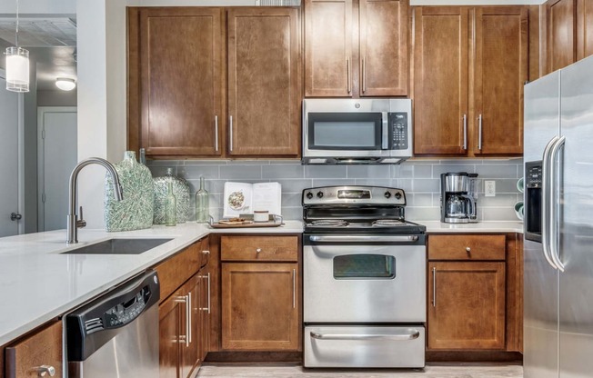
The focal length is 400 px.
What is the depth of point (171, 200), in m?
2.553
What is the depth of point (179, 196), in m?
2.785
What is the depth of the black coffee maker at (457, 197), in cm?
274.6
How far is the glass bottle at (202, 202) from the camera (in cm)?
284.8
